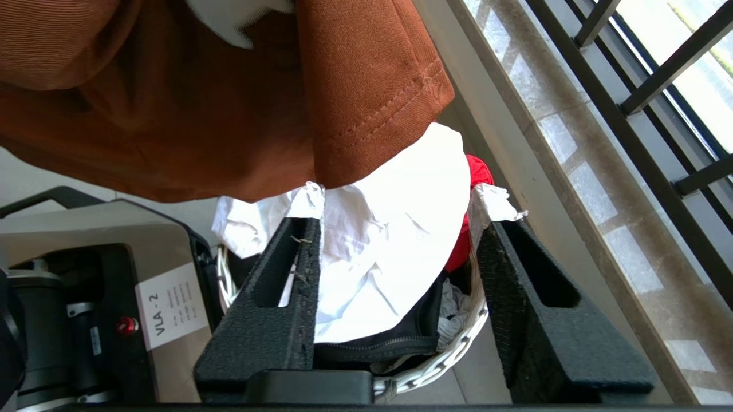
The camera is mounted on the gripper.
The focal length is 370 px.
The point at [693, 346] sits forty-five centimetres from the camera.
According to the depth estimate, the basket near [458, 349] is forty-one centimetres from the camera.
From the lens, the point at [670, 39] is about forty-eight centimetres away.
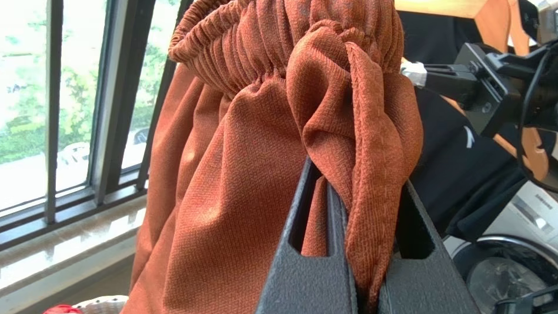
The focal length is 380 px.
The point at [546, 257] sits one hundred two centimetres from the camera.
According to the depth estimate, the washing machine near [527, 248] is one hundred five centimetres from the camera.
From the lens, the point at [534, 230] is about one hundred four centimetres away.
